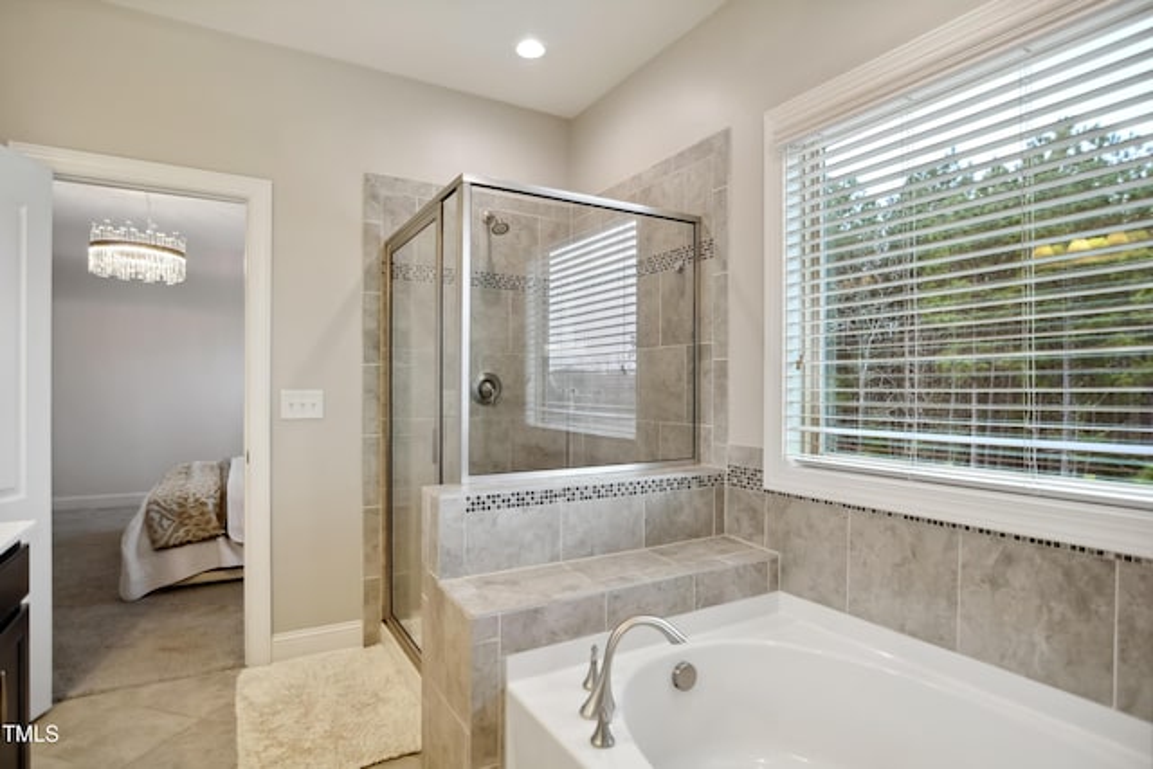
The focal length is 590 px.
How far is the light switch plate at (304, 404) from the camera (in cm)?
265.8
